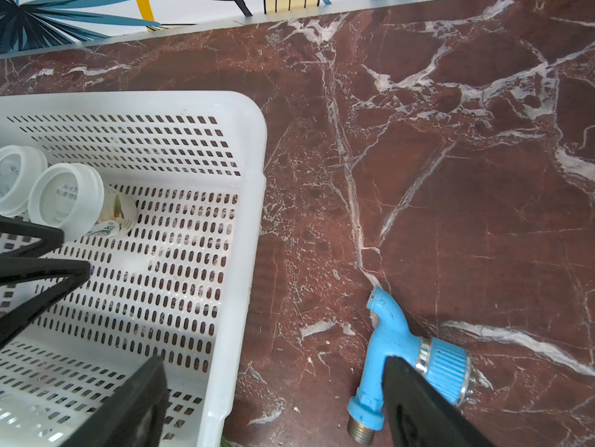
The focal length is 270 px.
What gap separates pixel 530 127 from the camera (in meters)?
0.273

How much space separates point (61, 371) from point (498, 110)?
1.586 ft

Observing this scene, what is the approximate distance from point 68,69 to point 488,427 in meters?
0.652

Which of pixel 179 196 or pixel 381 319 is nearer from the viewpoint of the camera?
pixel 381 319

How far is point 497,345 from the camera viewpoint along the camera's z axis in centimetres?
24.1

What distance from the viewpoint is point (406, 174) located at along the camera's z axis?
11.04 inches

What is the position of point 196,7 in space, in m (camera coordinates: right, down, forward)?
(-0.145, -0.288, 0.371)

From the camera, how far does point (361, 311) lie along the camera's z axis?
26.0 centimetres

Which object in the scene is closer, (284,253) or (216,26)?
(284,253)

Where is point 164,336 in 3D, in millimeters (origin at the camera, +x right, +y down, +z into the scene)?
(-138, 109, 275)

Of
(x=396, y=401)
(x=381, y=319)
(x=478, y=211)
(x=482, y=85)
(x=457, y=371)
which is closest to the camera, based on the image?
(x=396, y=401)

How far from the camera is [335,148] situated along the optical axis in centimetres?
29.7

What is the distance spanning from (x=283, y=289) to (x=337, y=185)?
0.112 m

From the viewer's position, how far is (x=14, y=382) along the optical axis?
22.4 cm

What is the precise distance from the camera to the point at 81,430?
0.199 ft

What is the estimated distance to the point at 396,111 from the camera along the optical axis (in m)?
0.296

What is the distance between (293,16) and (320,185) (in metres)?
0.223

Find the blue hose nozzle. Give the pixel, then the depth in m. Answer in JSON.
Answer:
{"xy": [391, 342], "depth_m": 0.229}
